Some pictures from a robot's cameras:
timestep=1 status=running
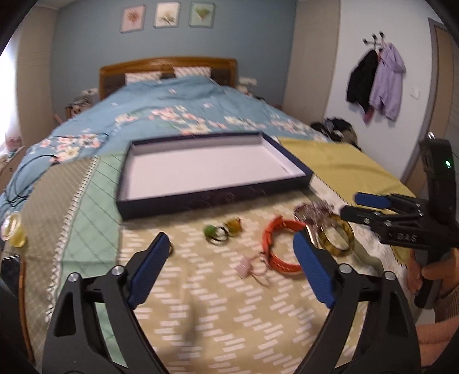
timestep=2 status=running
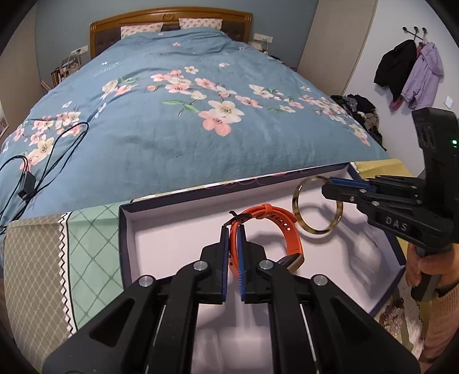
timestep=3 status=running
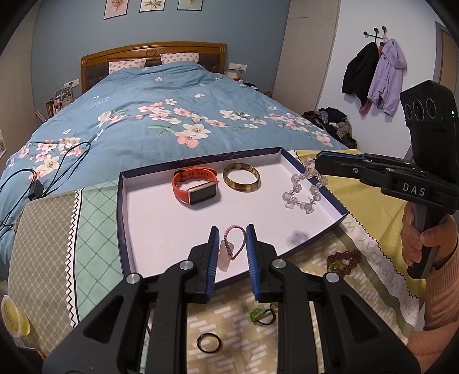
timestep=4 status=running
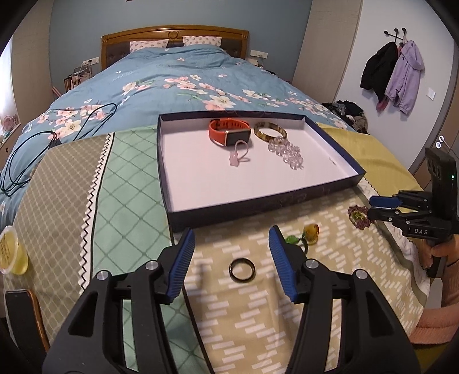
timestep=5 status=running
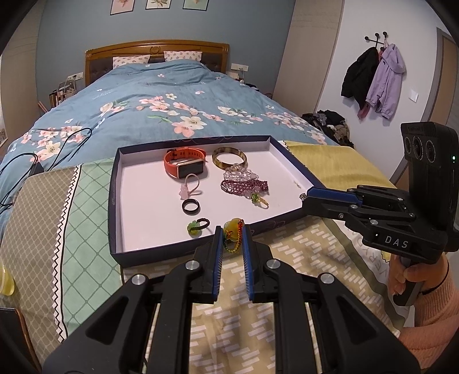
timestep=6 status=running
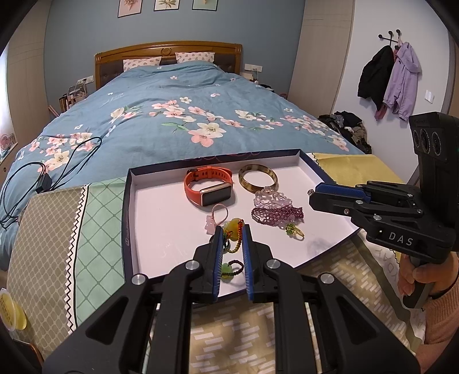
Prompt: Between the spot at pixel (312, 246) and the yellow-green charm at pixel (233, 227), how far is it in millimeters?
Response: approximately 129 mm

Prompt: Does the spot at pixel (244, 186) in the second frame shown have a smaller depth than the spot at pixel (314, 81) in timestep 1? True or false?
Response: true

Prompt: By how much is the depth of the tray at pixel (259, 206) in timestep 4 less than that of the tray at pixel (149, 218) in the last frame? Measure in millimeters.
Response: 27 mm

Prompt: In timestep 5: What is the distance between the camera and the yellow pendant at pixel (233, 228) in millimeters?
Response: approximately 128 mm

